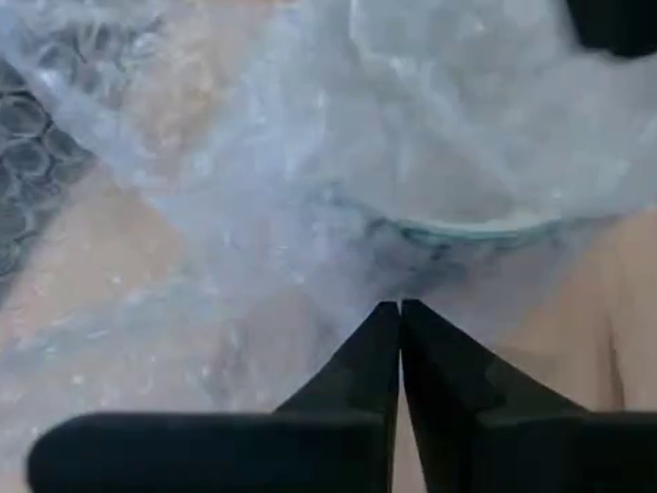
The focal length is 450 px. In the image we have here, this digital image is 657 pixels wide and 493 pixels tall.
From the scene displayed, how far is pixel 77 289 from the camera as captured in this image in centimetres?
18.3

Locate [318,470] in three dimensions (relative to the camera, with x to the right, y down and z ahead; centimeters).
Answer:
(-0.1, 1.8, 3.5)

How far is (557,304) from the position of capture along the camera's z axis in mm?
170

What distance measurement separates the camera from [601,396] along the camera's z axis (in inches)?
5.91

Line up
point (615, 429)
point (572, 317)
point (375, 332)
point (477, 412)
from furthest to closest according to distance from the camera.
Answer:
point (572, 317)
point (375, 332)
point (477, 412)
point (615, 429)

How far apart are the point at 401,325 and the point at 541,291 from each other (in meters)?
0.106

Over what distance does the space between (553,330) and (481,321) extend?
2.9 cm

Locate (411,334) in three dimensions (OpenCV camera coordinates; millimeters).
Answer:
(17, 18, 88)

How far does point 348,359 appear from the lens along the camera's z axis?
7.3cm

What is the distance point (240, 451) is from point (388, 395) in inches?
1.32

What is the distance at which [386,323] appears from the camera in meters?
0.088

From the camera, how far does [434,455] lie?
0.077m

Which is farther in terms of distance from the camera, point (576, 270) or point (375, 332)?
point (576, 270)

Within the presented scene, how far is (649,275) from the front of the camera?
0.568 feet

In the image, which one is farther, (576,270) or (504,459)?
(576,270)

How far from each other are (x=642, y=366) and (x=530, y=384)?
0.416 feet

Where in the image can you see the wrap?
(364, 274)

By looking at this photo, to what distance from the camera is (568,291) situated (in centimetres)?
17.2
